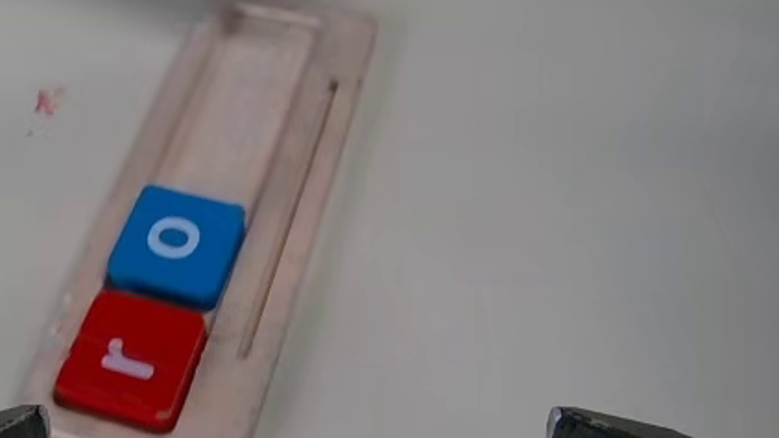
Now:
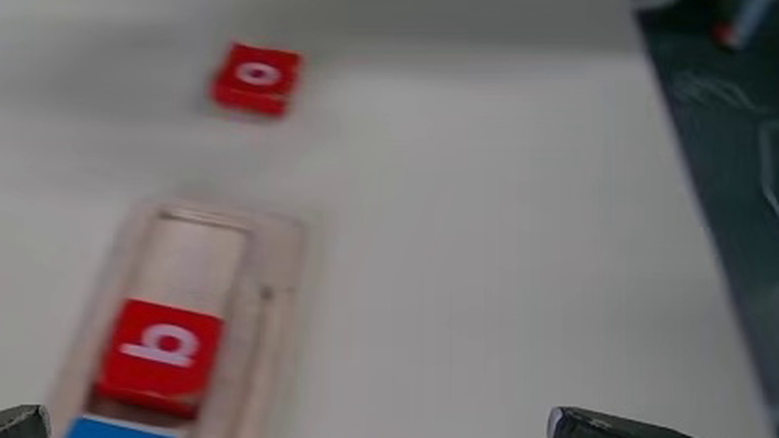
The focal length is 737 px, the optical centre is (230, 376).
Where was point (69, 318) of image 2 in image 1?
[140, 103]
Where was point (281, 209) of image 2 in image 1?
[353, 7]
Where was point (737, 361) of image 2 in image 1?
out of view
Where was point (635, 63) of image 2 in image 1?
out of view
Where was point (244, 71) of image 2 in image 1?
out of view
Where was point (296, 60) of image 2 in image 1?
out of view
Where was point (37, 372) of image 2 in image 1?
[110, 150]
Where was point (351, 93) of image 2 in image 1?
out of view
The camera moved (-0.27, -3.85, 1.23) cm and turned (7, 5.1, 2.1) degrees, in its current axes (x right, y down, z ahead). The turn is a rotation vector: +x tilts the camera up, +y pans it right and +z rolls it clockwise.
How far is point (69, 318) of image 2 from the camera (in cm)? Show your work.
In image 1: (140, 103)
Lens distortion: small
Corrected for the turn = (140, 103) rotated by (-7, -5.1, -2.1) degrees = (69, 203)
Parallax in y = 203 - 318 = -115 px
Pixels from centre = 203 - 376 = -173 px
Depth = (focal length × move down - pixels from centre × move ahead) / parallax = (737 × (-3.85) - (-173) × 1.23) / (-115) = (-2837.45 - (-212.79)) / (-115) = -2624.66 / (-115) = 22.8 cm
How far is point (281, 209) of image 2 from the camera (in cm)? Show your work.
In image 1: (353, 7)
Lens distortion: small
Corrected for the turn = (353, 7) rotated by (-7, -5.1, -2.1) degrees = (271, 114)
Parallax in y = 114 - 209 = -95 px
Pixels from centre = 114 - 376 = -262 px
Depth = (focal length × move down - pixels from centre × move ahead) / parallax = (737 × (-3.85) - (-262) × 1.23) / (-95) = (-2837.45 - (-322.26)) / (-95) = -2515.19 / (-95) = 26.5 cm
